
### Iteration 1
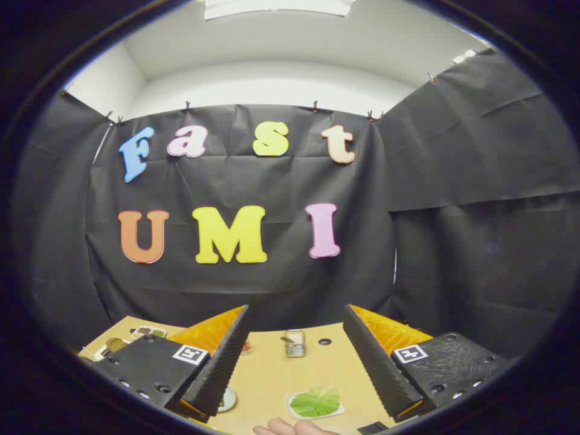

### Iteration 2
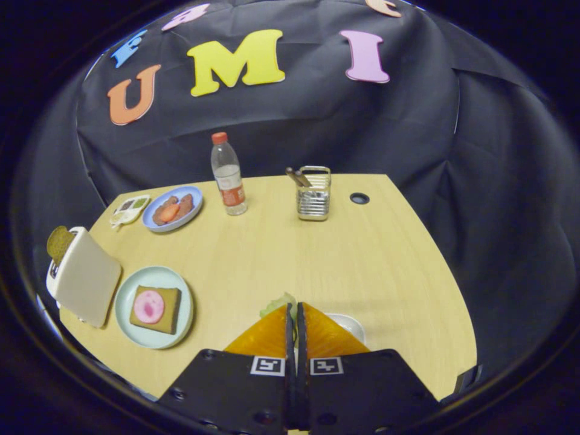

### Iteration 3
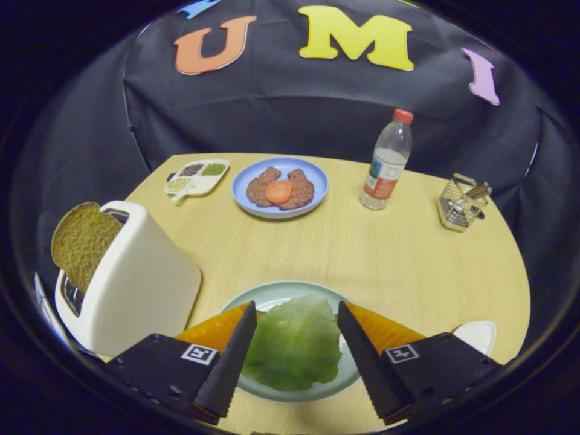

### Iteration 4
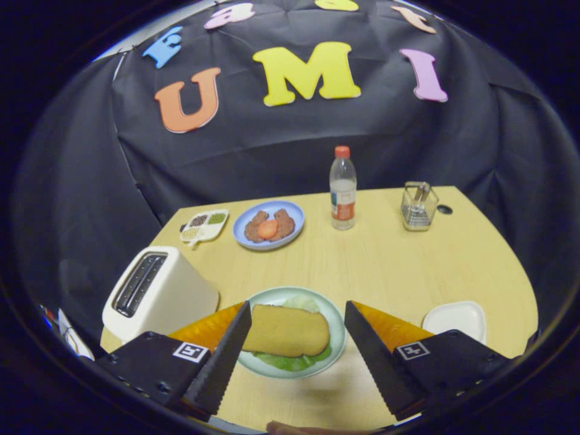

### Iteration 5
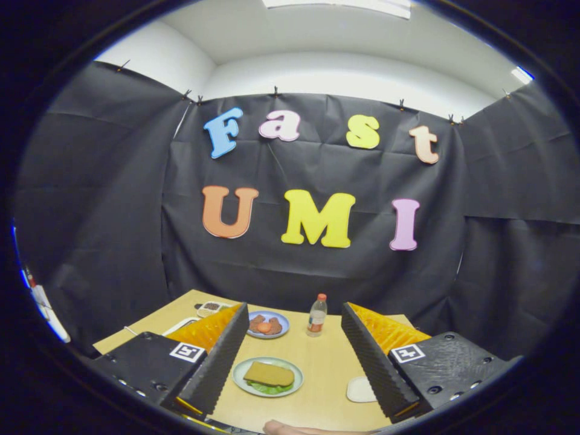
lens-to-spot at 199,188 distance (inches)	39.4
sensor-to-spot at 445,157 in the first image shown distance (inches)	24.4
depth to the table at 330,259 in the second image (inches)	14.3
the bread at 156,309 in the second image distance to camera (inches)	9.5
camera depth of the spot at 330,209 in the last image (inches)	37.5
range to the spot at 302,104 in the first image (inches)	41.2
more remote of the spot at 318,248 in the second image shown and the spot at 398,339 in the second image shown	spot at 318,248 in the second image shown
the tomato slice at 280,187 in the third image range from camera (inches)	15.4
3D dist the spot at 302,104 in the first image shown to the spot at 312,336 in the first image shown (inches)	57.6
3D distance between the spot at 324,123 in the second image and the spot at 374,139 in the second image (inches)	8.3
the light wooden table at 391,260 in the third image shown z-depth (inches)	11.5
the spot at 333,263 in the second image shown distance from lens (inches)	13.9
